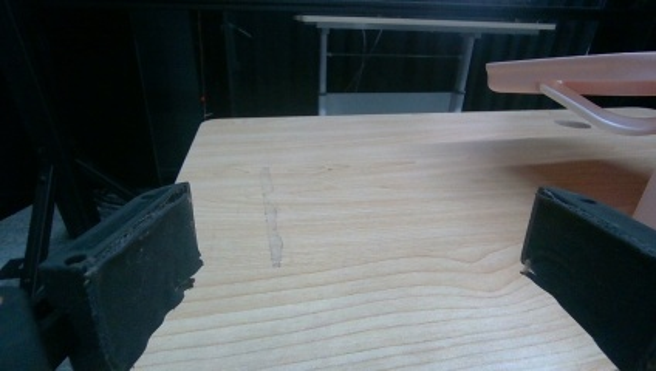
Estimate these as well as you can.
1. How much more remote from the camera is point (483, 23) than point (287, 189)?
about 59.4 centimeters
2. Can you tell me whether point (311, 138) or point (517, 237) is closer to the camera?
point (517, 237)
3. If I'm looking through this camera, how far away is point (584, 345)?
about 16.8 centimeters
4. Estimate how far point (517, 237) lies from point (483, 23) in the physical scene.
about 85.8 centimeters
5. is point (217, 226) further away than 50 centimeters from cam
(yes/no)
no
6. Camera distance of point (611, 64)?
about 23.9 centimeters
